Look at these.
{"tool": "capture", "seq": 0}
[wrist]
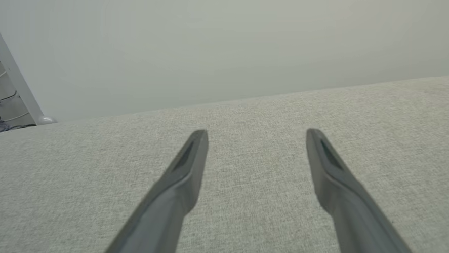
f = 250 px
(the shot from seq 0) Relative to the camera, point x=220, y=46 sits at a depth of 51.4 cm.
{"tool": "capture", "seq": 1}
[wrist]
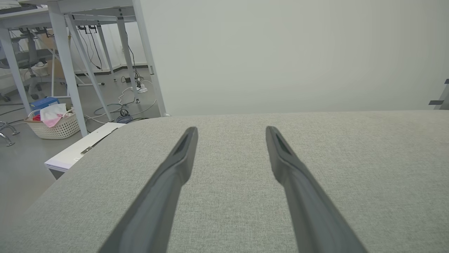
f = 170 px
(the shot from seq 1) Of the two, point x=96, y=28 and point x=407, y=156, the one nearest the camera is point x=407, y=156.
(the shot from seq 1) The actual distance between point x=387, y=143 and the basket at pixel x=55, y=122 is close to 158.7 cm.
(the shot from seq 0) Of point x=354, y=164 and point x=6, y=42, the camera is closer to point x=354, y=164.
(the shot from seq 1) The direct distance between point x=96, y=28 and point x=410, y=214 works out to 287.2 cm.
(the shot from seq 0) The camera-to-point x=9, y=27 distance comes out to 47.8 cm.
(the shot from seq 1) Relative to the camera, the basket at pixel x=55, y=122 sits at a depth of 105.6 cm.
